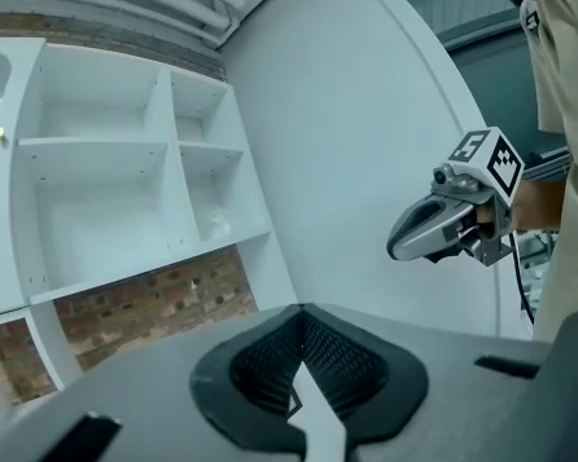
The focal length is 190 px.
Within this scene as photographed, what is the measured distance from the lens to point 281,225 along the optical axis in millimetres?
1138

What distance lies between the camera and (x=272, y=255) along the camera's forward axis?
76.8 centimetres

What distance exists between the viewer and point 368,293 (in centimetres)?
91.3

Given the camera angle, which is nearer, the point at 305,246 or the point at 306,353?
the point at 306,353

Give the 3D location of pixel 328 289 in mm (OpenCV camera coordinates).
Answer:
(212, 320, 1046)

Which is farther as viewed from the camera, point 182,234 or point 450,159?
point 182,234

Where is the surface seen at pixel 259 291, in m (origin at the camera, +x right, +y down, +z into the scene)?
(-0.131, 0.274, 0.870)

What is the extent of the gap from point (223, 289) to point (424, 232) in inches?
34.24

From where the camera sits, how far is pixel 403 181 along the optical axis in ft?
2.339

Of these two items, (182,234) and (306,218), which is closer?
(182,234)

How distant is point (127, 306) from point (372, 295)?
3.359ft

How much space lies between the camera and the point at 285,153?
1.011m

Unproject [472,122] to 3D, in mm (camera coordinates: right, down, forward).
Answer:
(681, -389, 490)

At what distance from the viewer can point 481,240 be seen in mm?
182

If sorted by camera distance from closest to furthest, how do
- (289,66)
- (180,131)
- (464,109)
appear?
(464,109)
(180,131)
(289,66)

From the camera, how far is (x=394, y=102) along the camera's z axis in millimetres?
646

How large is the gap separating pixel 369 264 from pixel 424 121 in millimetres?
671

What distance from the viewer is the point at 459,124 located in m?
0.525

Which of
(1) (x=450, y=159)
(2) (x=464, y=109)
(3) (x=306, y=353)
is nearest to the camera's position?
(3) (x=306, y=353)

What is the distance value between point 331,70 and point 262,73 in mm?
474

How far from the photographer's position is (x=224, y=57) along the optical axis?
1.131m

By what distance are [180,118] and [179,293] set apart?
776 mm

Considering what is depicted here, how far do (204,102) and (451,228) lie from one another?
3.214ft
